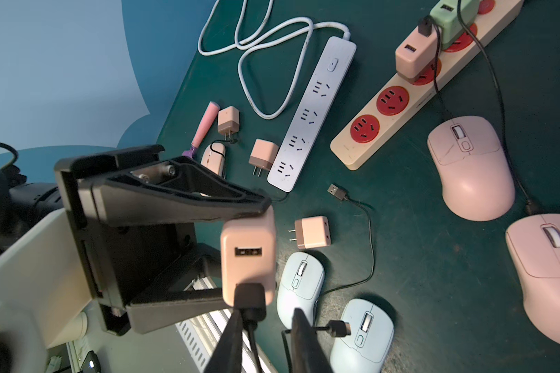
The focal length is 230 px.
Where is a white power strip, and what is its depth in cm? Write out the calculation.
Pixel: (334, 61)
Edge pixels: (298, 107), (324, 119)
Apparent span = sqrt((324 - 298)^2 + (119 - 107)^2) = 29 px
Actual span: about 4.4 cm
Depth = focal length * actual span / apparent span = 230 * 4.4 / 29 = 34.9 cm
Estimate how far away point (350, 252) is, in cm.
32.9
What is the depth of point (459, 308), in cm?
25.8
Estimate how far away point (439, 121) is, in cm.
29.6
